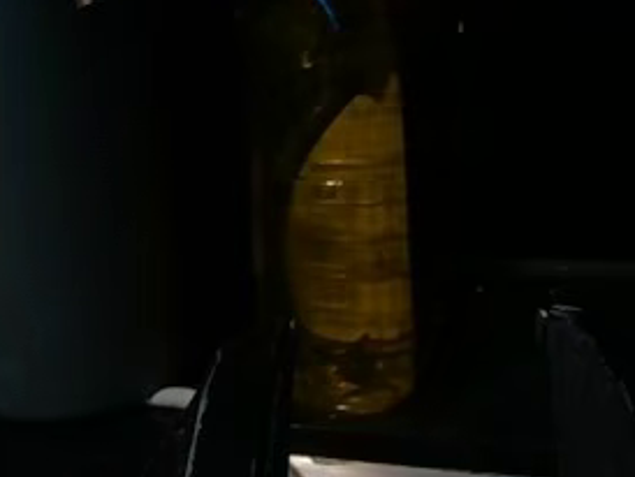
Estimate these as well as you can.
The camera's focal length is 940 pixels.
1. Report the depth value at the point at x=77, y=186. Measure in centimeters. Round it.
About 45 cm.
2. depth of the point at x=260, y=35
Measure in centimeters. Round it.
About 44 cm.
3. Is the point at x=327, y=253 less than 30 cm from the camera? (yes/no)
No.
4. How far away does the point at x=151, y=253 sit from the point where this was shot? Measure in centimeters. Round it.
About 48 cm.
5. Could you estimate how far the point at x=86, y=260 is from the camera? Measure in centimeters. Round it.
About 46 cm.
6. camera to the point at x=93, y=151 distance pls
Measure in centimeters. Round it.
About 45 cm.
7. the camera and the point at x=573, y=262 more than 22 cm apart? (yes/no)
Yes.
